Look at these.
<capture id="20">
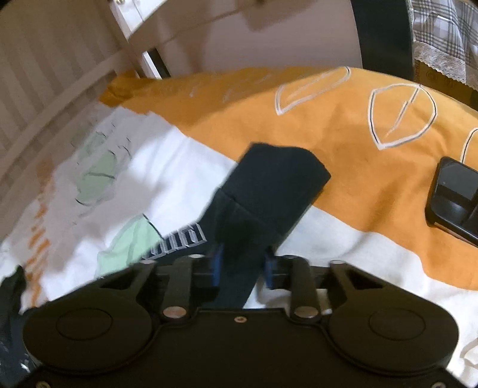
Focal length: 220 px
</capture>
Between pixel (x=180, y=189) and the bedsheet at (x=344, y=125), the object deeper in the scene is pixel (x=180, y=189).
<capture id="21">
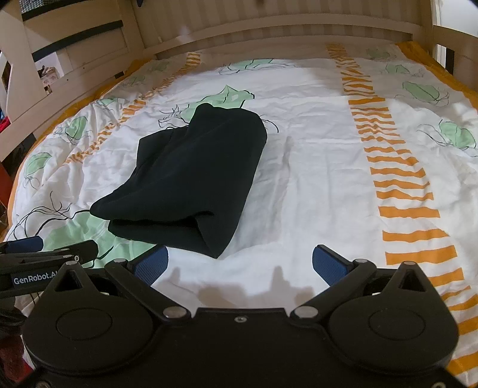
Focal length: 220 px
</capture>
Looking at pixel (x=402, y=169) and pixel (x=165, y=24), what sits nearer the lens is pixel (x=402, y=169).
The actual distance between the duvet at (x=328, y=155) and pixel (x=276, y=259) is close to 7.6 inches.
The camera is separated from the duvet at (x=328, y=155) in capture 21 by 12.7 inches.
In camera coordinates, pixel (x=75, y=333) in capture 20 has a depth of 1.5 inches.
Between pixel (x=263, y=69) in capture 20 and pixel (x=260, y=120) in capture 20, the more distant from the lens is pixel (x=263, y=69) in capture 20.
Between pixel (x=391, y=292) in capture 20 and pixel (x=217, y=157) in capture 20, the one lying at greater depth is pixel (x=217, y=157) in capture 20.
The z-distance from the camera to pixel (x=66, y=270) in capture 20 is 8.4 inches.
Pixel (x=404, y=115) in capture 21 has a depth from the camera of 14.2 inches.
